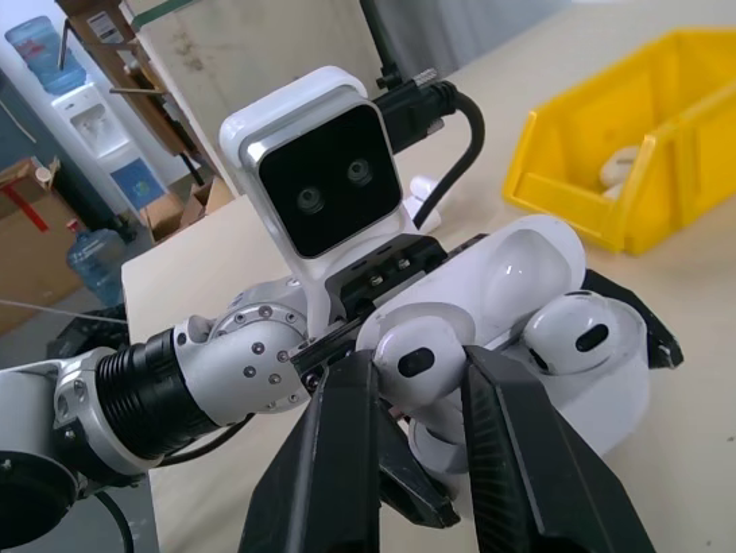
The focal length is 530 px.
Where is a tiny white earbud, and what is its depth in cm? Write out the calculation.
Location: (570, 336)
Edge pixels: (533, 354), (614, 313)
Size in the image = sqrt((614 - 533)**2 + (354 - 313)**2) = 91 px
True size ~ 2.0 cm
Depth = focal length * true size / size in the image = 530 * 2.0 / 91 = 11.6 cm
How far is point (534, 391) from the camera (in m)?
0.077
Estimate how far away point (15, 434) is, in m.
0.234
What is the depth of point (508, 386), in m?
0.078
